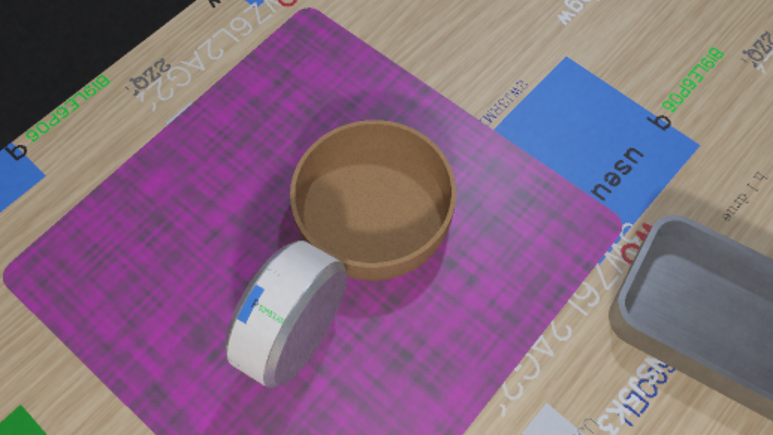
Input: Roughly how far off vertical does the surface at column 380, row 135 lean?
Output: 4°
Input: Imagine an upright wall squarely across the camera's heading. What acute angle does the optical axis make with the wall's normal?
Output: 64°
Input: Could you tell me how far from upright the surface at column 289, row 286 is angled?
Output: 84°
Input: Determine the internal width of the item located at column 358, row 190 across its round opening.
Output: 10.4 centimeters
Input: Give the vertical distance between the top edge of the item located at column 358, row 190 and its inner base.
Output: 2.9 centimeters
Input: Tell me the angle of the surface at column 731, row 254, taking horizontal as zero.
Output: 88°
